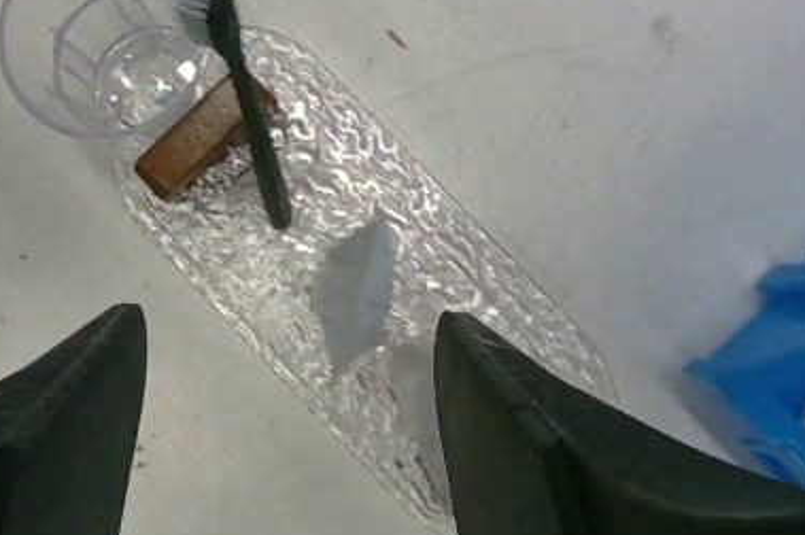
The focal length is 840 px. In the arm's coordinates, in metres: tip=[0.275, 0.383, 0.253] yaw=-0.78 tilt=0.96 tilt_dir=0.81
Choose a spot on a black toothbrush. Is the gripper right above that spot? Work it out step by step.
Black toothbrush: at (226, 37)
Going straight down, the gripper lands at: (313, 313)
Offset right in the image ≈ -0.021 m
Offset up in the image ≈ 0.076 m
Image right, in the arm's axes = (cos(yaw), sin(yaw)) = (cos(-0.78), sin(-0.78)) = (0.711, -0.703)
Image up, in the arm's axes = (-sin(yaw), cos(yaw)) = (0.703, 0.711)
Move = offset right * image right + offset up * image up = -0.021 * (0.711, -0.703) + 0.076 * (0.703, 0.711) = (0.038, 0.069) m
New position = tip + move = (0.275, 0.383) + (0.038, 0.069) = (0.313, 0.452) m
Length of the move = sqrt(0.038^2 + 0.069^2) = 0.079 m
Lined up (within 0.02 m)? 0.079 >= 0.02, so no
